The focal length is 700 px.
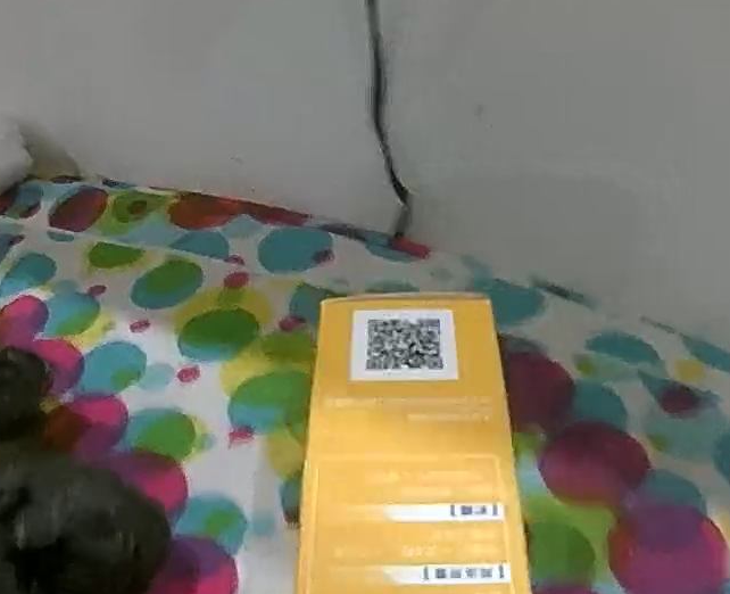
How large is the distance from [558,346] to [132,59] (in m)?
0.184

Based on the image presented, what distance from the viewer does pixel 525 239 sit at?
0.212 meters

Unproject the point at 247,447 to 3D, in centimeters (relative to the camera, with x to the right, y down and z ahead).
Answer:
(-2.9, 3.7, 16.8)

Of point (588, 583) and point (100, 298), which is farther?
point (100, 298)

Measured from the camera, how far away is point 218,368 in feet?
0.630

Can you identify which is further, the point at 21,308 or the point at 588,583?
the point at 21,308

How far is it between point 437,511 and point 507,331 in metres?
0.118

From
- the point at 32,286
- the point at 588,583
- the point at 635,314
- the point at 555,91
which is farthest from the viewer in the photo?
the point at 32,286

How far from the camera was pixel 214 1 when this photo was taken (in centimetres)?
21.5

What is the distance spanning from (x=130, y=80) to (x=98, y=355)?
0.114 m

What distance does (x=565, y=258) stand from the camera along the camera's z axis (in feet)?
0.686

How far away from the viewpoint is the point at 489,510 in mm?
83

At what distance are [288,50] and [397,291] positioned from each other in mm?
85

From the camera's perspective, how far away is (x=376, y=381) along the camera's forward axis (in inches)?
3.99

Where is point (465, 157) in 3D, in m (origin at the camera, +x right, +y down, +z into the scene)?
(0.029, -0.042, 0.206)

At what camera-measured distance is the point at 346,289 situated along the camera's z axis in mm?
214

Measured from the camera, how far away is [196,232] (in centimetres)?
24.4

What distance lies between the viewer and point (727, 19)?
0.479 ft

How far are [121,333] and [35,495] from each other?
9.5 centimetres

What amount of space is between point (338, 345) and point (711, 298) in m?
0.133

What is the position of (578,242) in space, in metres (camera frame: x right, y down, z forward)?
(0.063, -0.018, 0.204)

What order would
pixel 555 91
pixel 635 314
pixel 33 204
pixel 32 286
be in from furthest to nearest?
pixel 33 204, pixel 32 286, pixel 635 314, pixel 555 91

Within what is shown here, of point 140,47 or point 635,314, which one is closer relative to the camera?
point 635,314
